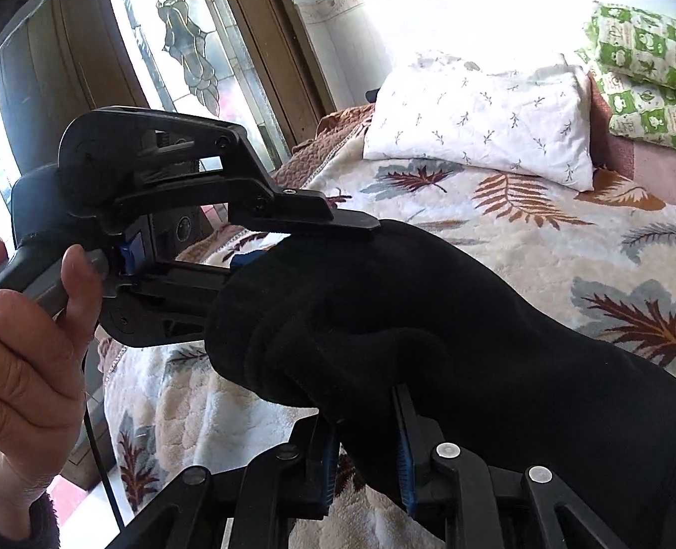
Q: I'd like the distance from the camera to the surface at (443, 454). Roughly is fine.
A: ~7 cm
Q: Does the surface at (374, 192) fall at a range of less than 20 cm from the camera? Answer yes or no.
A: no
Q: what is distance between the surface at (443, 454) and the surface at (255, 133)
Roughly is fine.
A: ~101 cm
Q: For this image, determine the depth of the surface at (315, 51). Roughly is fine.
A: ~89 cm
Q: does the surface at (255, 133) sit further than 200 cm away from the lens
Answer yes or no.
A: no
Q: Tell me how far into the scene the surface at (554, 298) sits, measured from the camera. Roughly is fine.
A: ~21 cm
